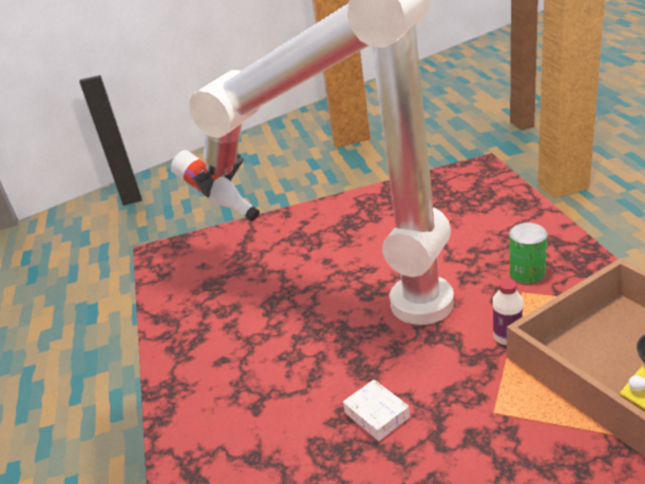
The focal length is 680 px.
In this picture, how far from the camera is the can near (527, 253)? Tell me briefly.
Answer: About 1.37 metres from the camera.
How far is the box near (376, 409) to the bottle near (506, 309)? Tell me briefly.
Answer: approx 0.30 metres
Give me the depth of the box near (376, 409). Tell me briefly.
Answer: About 1.15 metres from the camera.
